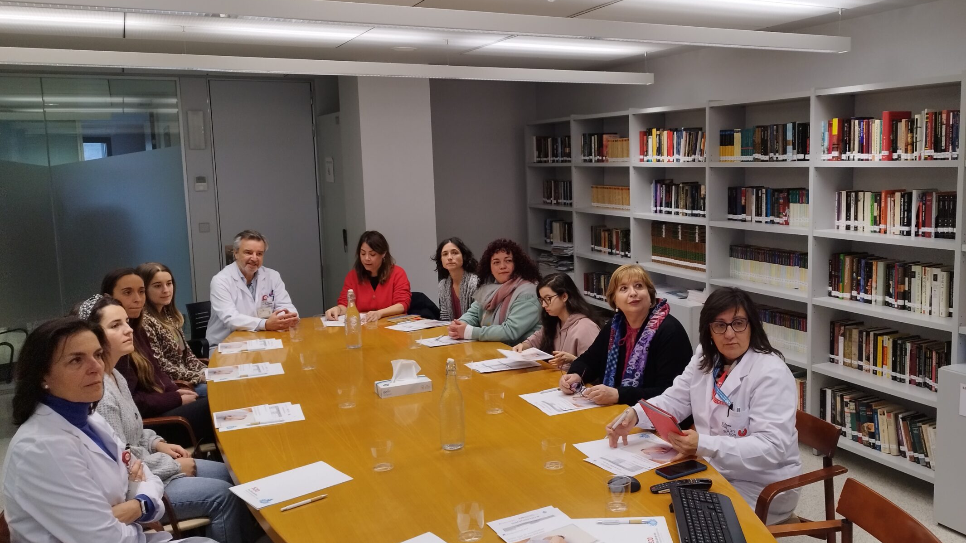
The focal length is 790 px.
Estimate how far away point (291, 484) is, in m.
2.527
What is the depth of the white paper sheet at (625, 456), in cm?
267.4
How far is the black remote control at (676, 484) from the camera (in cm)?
238.1
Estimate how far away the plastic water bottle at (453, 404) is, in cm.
277.5
